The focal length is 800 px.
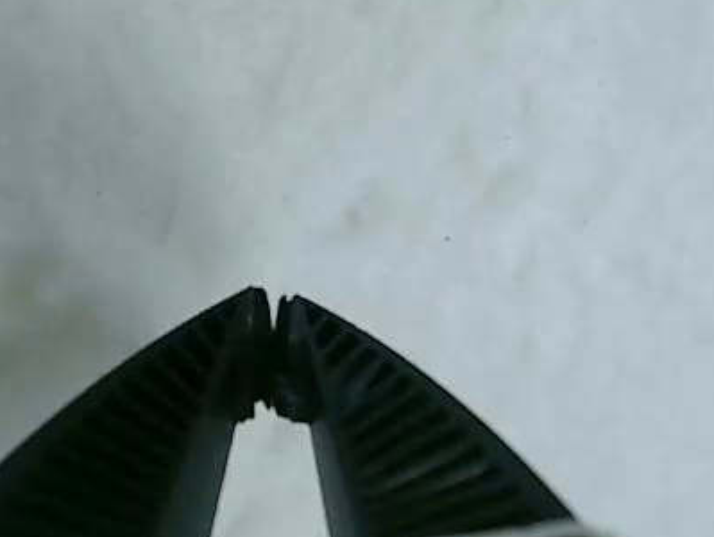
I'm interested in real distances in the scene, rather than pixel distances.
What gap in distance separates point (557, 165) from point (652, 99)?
0.132ft

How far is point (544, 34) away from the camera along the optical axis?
222 mm

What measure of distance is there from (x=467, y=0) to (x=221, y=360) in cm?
13.6

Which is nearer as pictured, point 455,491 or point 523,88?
point 455,491

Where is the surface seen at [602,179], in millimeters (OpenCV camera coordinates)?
(70, -26, 233)

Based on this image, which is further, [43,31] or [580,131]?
[580,131]

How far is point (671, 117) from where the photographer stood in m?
0.244

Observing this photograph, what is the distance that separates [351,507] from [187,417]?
2.5 cm

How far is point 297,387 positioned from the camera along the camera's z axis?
123 mm

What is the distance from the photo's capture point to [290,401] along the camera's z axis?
0.125 meters

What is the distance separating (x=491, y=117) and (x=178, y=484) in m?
0.149

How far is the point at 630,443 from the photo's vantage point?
0.236 m

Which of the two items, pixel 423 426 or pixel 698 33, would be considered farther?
pixel 698 33

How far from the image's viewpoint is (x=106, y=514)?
89mm

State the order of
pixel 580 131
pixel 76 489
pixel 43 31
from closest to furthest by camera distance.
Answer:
pixel 76 489
pixel 43 31
pixel 580 131

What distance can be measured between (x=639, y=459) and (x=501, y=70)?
0.117 m

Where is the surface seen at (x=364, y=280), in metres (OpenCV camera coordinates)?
(0.002, 0.003, 0.203)

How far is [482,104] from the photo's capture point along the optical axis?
0.215 meters

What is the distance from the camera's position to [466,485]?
9.4 cm

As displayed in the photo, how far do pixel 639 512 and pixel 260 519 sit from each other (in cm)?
11.5

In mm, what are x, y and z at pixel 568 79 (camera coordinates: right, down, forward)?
(59, -53, 226)

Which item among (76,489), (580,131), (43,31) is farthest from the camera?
(580,131)

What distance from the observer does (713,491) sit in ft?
0.820
